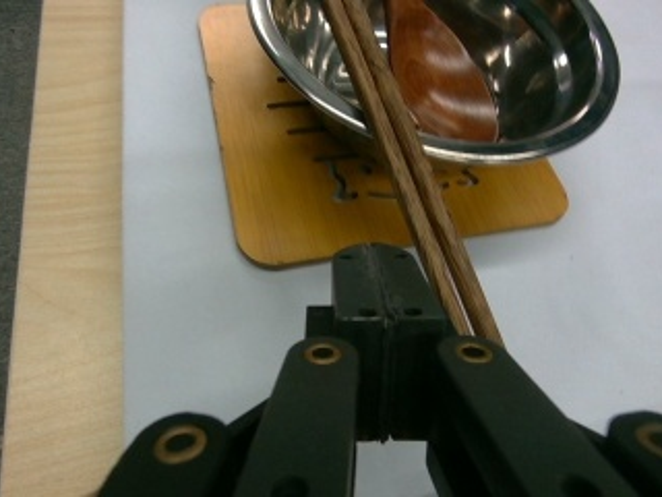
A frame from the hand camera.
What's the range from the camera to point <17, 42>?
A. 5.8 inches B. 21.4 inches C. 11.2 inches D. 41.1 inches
D
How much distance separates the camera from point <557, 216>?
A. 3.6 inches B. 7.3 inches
B
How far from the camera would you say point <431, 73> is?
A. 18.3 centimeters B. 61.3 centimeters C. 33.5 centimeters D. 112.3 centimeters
A
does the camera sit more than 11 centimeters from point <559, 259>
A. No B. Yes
B
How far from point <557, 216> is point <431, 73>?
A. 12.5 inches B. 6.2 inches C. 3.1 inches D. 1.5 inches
C
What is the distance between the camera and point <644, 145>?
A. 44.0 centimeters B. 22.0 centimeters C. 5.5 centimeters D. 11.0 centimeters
B
